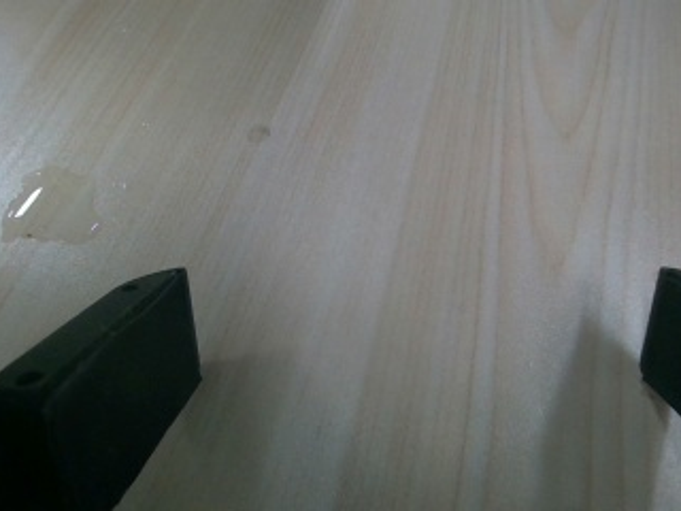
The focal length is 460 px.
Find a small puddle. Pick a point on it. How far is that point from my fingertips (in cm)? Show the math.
Where the fingertips would meet: pixel (414, 282), depth ≈ 11.2 cm
Small puddle: pixel (52, 207), depth ≈ 11.3 cm
Ahead = object depth - fingertip depth = 11.3 - 11.2 = 0.1 cm
Right of the fingertips ≈ -9.0 cm
Down from the fingertips ≈ -1.8 cm
Total distance = sqrt(ahead^2 + right^2 + down^2) = sqrt(0.1^2 + (-9.0)^2 + (-1.8)^2) = 9.2 cm
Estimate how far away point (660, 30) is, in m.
0.144
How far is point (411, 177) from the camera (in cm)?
11.8
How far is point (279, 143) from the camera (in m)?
0.123
